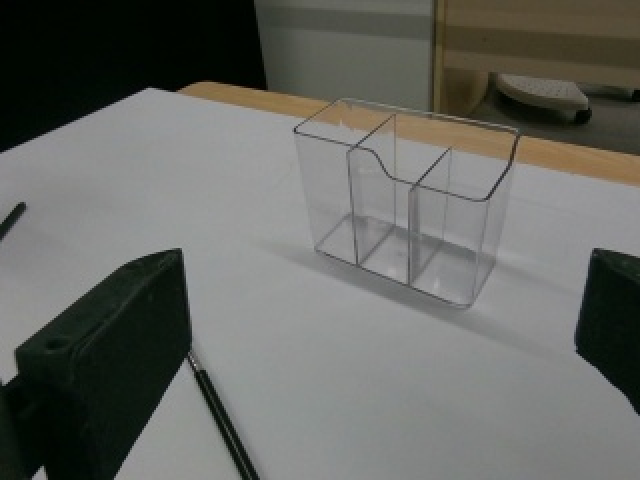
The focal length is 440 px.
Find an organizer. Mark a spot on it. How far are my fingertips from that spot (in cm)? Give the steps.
Where the fingertips would meet: pixel (377, 273), depth ≈ 11.2 cm
Organizer: pixel (407, 169), depth ≈ 30.6 cm
Forward = object depth - fingertip depth = 30.6 - 11.2 = 19.4 cm
Right of the fingertips ≈ 3.7 cm
Down from the fingertips ≈ -5.9 cm
Distance = sqrt(forward^2 + right^2 + down^2) = sqrt(19.4^2 + 3.7^2 + (-5.9)^2) = 20.6 cm
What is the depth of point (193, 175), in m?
0.447
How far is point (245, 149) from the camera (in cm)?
48.2
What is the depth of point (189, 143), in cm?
50.6
